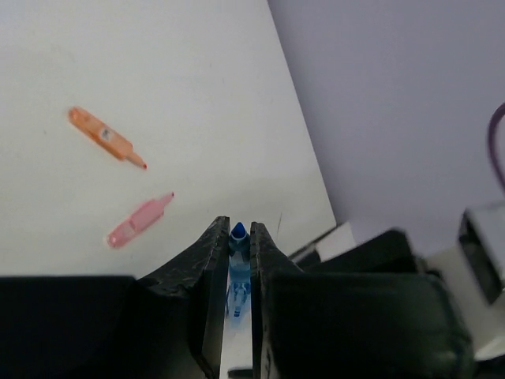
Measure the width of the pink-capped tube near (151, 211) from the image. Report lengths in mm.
Probably around 26 mm.
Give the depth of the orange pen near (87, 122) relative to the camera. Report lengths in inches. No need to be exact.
Close to 15 in.
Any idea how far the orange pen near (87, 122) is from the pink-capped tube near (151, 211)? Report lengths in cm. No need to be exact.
Straight line: 14 cm.
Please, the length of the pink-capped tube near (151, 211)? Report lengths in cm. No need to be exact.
I'd put the pink-capped tube near (151, 211) at 12 cm.
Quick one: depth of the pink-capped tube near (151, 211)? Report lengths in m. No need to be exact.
Around 0.42 m.
